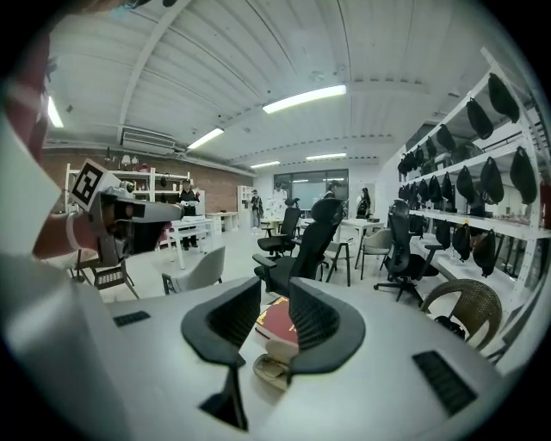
How far is point [232, 181] located from point [267, 160] (metres)? Round it.
1.8 m

what is the distance from camera to point [207, 208] minus the distance to point [197, 157]
Measure in metres. Round it.
0.6 m

If I'm looking through this camera, how far away is point [296, 177] (metres)? Round it.
5.0 m

